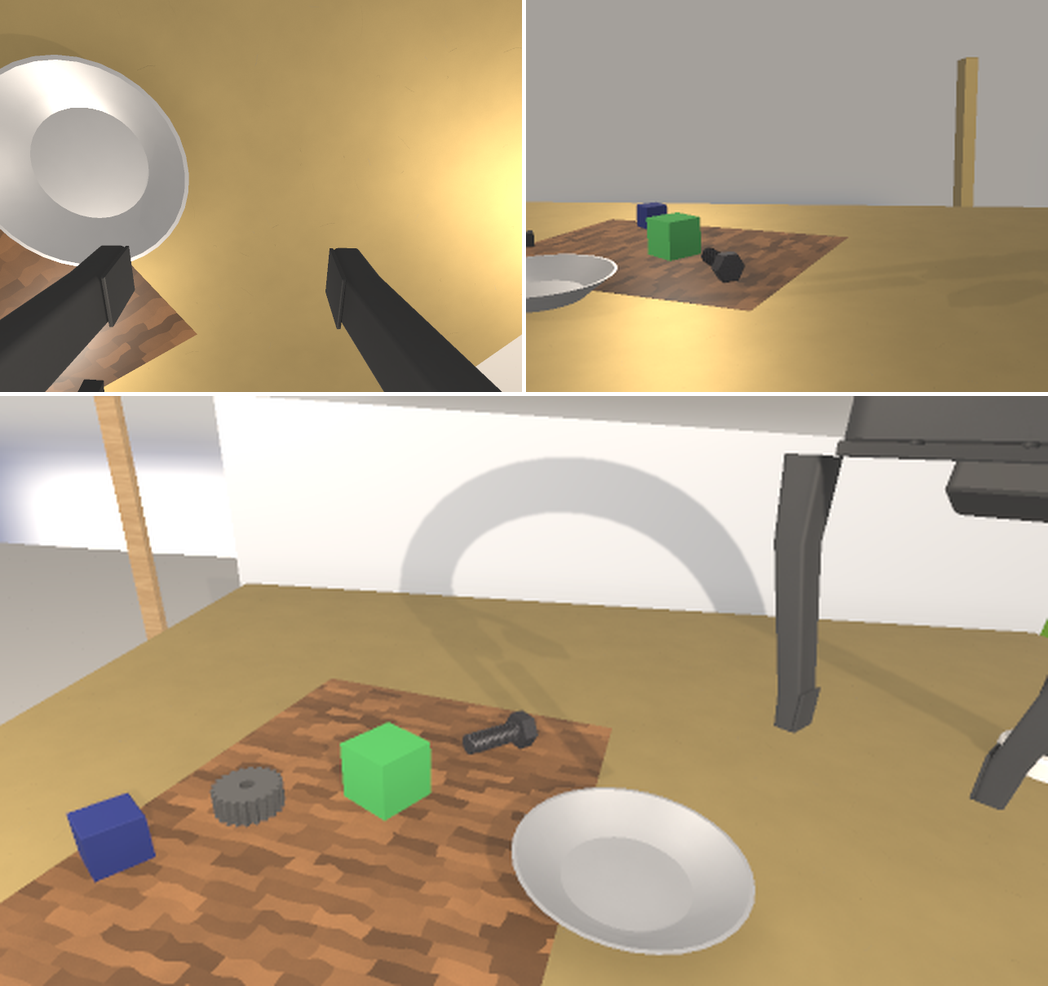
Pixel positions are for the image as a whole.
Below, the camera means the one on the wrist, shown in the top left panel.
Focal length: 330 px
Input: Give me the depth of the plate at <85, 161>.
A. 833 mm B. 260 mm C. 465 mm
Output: B. 260 mm
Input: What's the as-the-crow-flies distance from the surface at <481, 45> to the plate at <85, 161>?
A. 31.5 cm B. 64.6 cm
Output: A. 31.5 cm
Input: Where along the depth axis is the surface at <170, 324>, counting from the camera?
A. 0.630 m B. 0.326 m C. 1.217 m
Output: B. 0.326 m
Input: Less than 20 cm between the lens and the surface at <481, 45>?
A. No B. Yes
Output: A. No
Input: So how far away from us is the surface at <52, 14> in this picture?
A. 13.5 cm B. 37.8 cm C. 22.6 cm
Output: C. 22.6 cm
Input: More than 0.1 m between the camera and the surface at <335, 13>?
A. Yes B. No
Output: A. Yes
